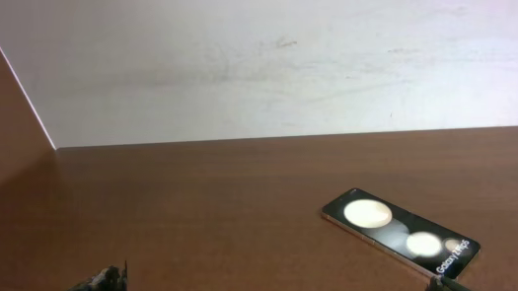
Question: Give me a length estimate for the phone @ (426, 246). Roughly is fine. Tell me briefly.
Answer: Physically, the phone @ (426, 246) is about 17 centimeters in length.

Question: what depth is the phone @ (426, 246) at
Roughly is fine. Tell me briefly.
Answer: The phone @ (426, 246) lies at roughly 34 centimeters from the camera.

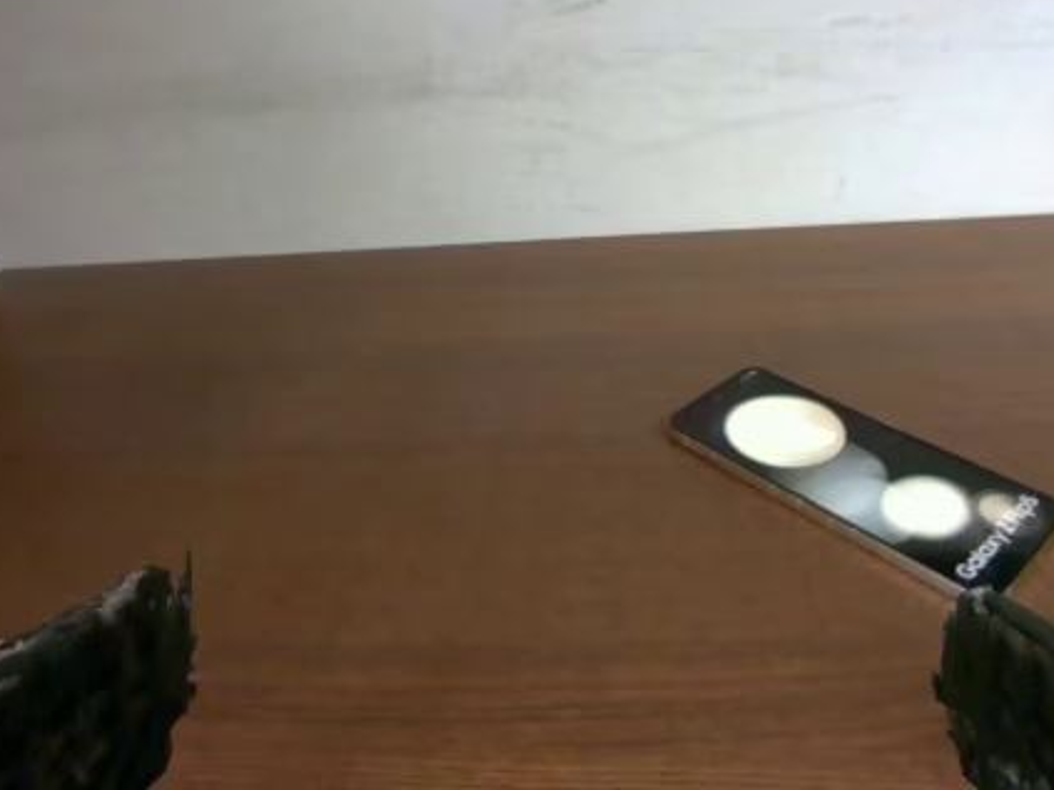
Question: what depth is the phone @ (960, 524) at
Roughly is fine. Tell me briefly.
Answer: The phone @ (960, 524) lies at roughly 33 centimeters from the camera.

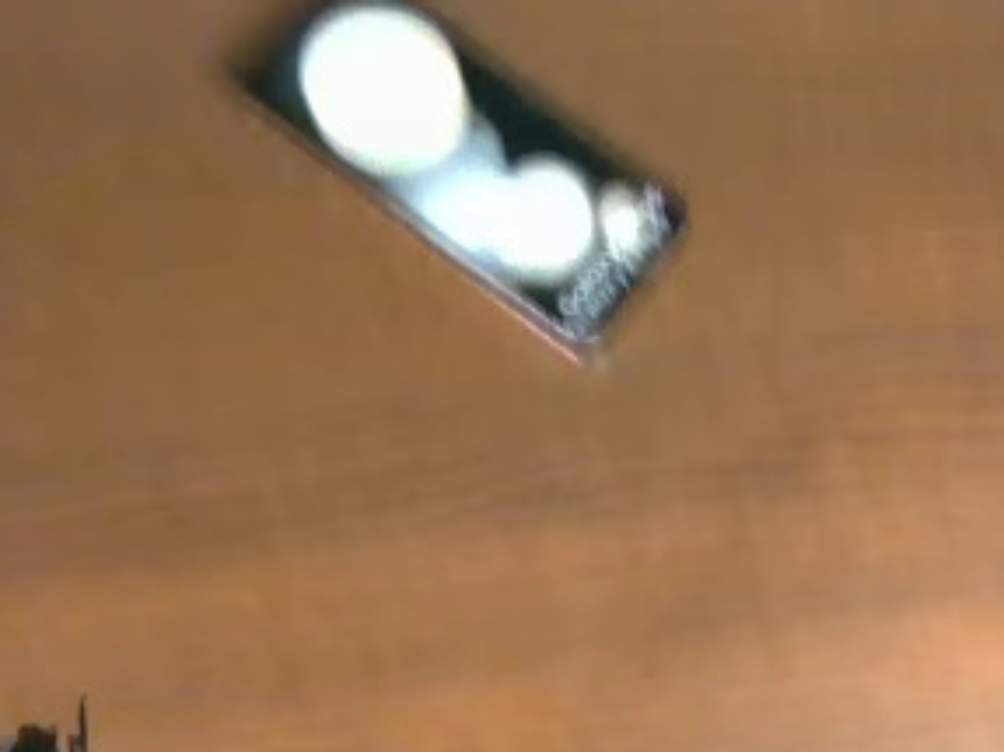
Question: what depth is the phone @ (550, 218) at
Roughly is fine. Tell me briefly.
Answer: The phone @ (550, 218) lies at roughly 42 centimeters from the camera.

